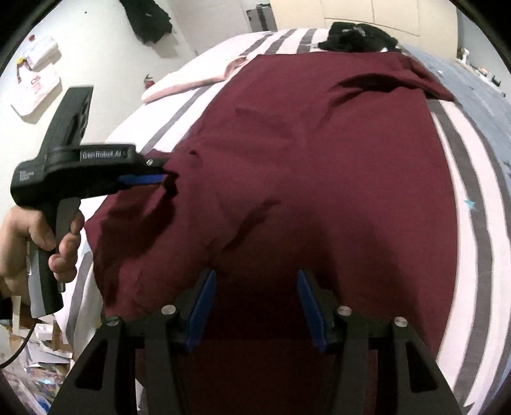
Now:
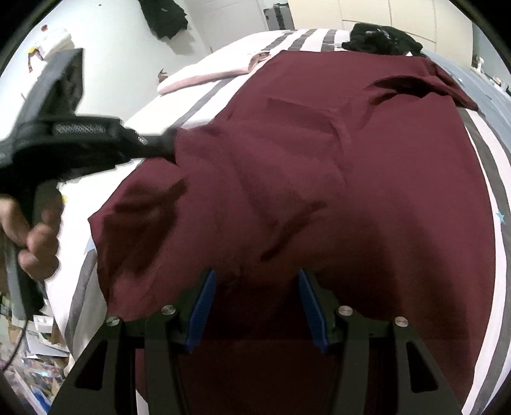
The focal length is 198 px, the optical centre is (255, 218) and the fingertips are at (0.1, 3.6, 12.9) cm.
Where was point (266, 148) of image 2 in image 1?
[232, 154]
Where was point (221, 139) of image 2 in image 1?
[193, 150]
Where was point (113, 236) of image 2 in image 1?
[107, 239]
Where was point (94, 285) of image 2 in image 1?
[91, 285]
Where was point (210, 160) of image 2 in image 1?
[186, 168]
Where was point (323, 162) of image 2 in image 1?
[280, 163]
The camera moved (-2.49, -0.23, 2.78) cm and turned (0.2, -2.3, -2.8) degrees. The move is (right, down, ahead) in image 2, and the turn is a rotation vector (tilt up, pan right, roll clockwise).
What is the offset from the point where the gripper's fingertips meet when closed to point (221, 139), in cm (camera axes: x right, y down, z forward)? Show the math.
Match in image 1: (193, 150)
Lens distortion: too large to triangulate
Depth ≈ 20.1 cm
Right of the camera ≈ -3.7 cm
Down from the camera ≈ -8.6 cm
Offset = (right, down, depth) - fingertips = (-3.7, -8.6, 20.1) - (0.1, 3.6, 12.9) = (-3.8, -12.2, 7.2) cm
Between the fingers? no
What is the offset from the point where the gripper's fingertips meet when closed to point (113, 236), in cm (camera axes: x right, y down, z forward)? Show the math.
Match in image 1: (107, 239)
Lens distortion: too large to triangulate
Depth ≈ 17.4 cm
Right of the camera ≈ -15.5 cm
Down from the camera ≈ 1.9 cm
Offset = (right, down, depth) - fingertips = (-15.5, 1.9, 17.4) - (0.1, 3.6, 12.9) = (-15.6, -1.7, 4.5) cm
Between the fingers? no
